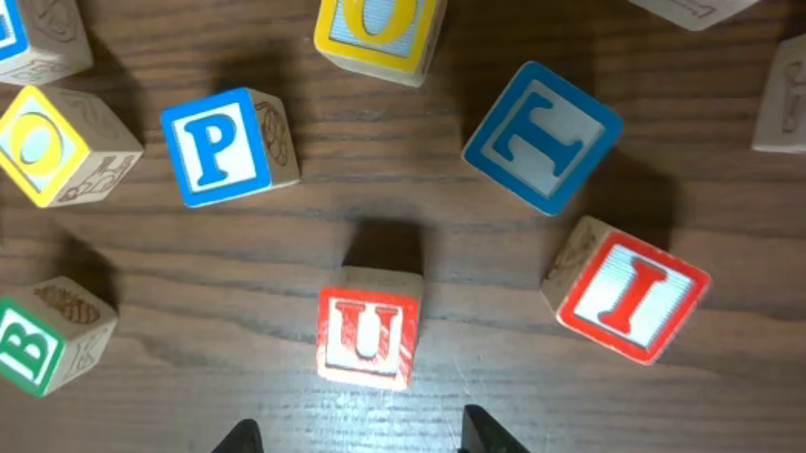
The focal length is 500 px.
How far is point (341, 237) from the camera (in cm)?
17.8
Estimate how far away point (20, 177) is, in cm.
16.4
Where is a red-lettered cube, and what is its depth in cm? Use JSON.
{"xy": [372, 304], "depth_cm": 15.0}
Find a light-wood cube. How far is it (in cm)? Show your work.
Position in the image: (62, 145)
Edges: (20, 187), (103, 103)
Span in the image = √((103 - 20)² + (187 - 103)²) = 118 px
Real span ≈ 4.1 cm
Depth = focal length × real span / span in the image = 500 × 4.1 / 118 = 17.4 cm
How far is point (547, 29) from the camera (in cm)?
15.0
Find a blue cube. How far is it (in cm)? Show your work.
Position in the image: (542, 140)
Edges: (508, 189), (579, 89)
Span in the image = √((579 - 508)² + (189 - 89)²) = 123 px
Real span ≈ 3.0 cm
Depth = focal length × real span / span in the image = 500 × 3.0 / 123 = 12.2 cm
